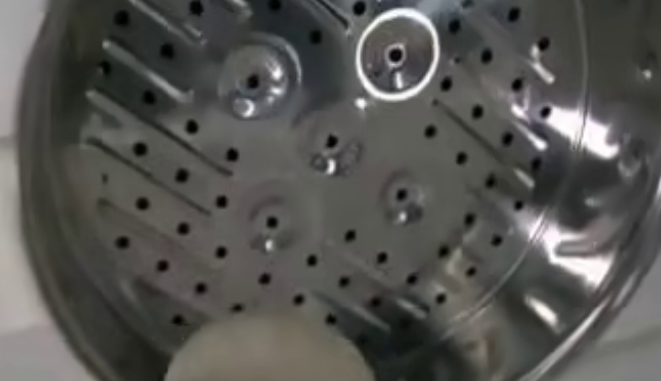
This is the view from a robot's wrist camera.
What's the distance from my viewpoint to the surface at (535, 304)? Estimated at 36.5 cm.
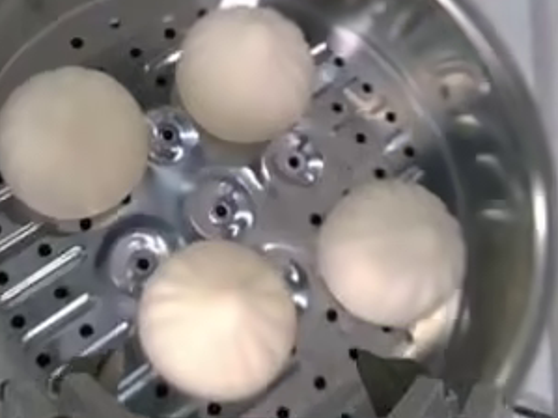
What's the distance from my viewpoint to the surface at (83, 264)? Estimated at 30.4 cm.
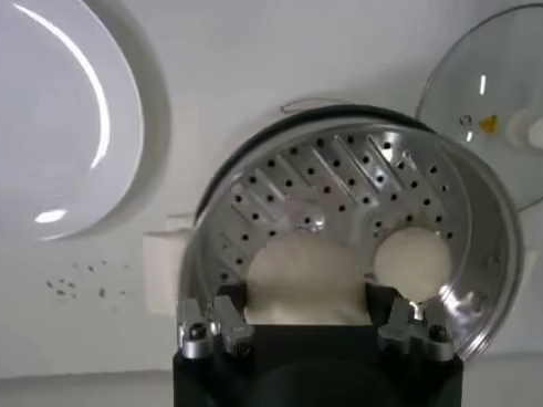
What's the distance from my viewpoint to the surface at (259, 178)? Estimated at 33.8 cm.
